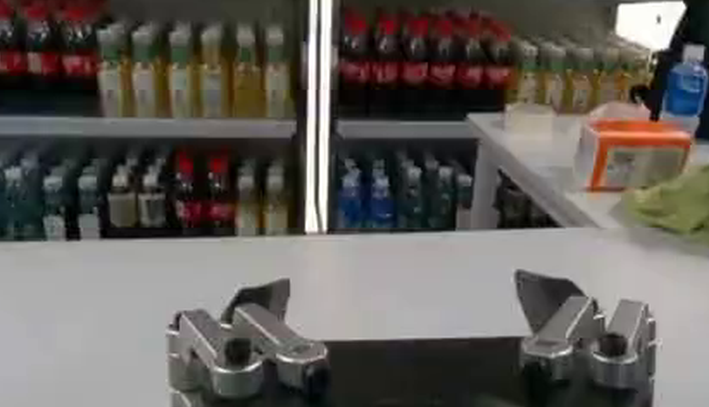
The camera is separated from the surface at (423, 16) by 4.9 ft.
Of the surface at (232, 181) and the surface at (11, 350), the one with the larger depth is the surface at (232, 181).
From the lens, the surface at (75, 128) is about 4.2 ft away.
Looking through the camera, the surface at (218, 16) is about 5.2 ft away.
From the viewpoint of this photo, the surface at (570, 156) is 3.2 ft away.
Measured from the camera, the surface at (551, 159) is 3.1 ft away.
